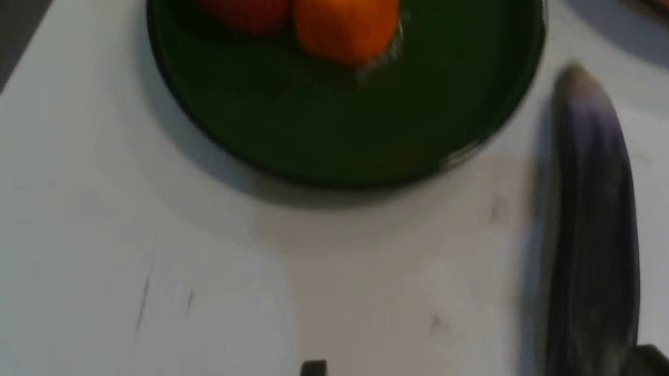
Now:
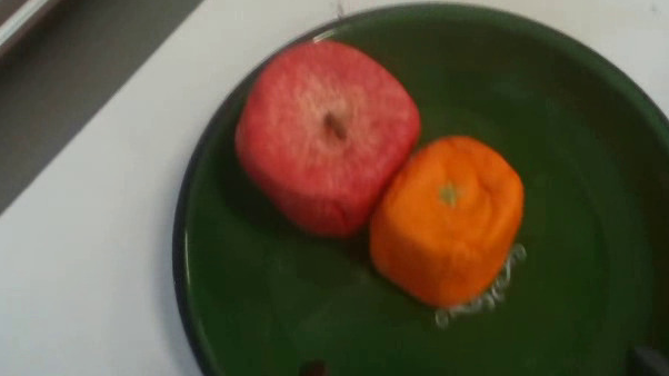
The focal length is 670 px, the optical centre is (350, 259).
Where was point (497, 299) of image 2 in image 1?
[398, 54]
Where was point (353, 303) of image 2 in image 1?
[295, 76]
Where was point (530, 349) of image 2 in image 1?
[428, 79]
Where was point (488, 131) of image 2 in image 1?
out of view
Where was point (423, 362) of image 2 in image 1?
[356, 104]
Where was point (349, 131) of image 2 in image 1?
out of view
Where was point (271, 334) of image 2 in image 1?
[241, 109]
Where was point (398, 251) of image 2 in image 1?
[317, 20]
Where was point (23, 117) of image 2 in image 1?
out of view
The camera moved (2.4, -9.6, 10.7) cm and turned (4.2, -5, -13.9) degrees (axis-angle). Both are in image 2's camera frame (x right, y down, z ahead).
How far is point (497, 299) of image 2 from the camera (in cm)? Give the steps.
Same point in image 1: (398, 54)
Lens distortion: small
Without the rotation = (398, 54) rotated by (-4.2, 5, 13.9) degrees = (497, 128)
Parallax in y = 128 - 299 = -171 px
Pixels from centre = 128 - 259 = -131 px
Depth = (focal length * move down - pixels from centre * move ahead) / parallax = (670 * (-9.6) - (-131) * 10.7) / (-171) = (-6432 - (-1401.7)) / (-171) = -5030.3 / (-171) = 29.4 cm
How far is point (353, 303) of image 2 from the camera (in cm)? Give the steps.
Same point in image 1: (295, 76)
Lens distortion: small
Without the rotation = (295, 76) rotated by (-4.2, 5, 13.9) degrees = (392, 127)
Parallax in y = 127 - 303 = -176 px
Pixels from centre = 127 - 259 = -132 px
Depth = (focal length * move down - pixels from centre * move ahead) / parallax = (670 * (-9.6) - (-132) * 10.7) / (-176) = (-6432 - (-1412.4)) / (-176) = -5019.6 / (-176) = 28.5 cm
